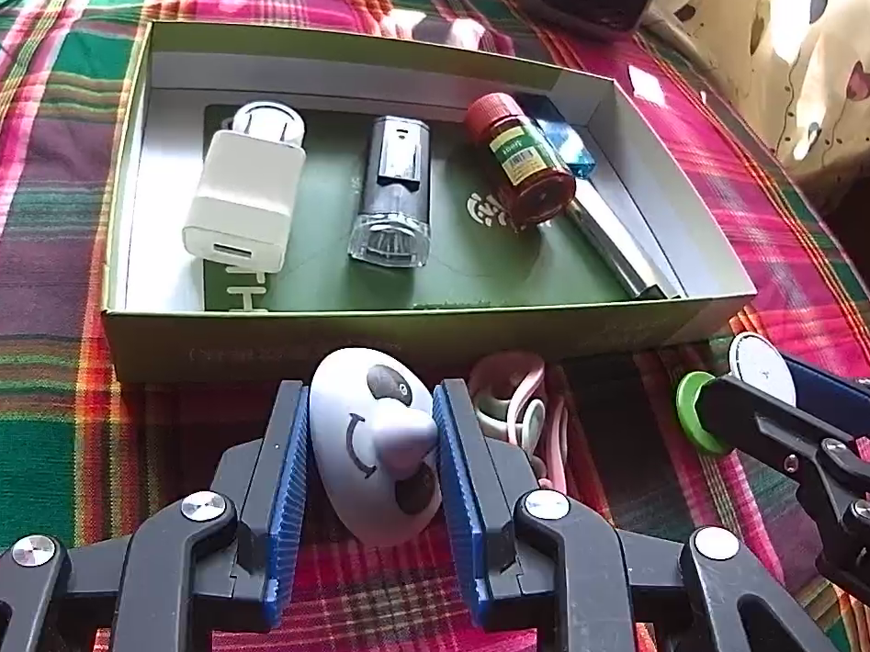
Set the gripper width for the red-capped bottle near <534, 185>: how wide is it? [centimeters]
Approx. 2.7 cm.
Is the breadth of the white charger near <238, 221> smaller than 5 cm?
Yes.
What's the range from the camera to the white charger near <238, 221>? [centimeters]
Approx. 17.1 cm.
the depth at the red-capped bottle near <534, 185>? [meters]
Approx. 0.216 m.
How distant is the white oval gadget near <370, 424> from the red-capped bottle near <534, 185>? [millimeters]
Approx. 138 mm.
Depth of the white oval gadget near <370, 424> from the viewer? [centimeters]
Approx. 11.0 cm.
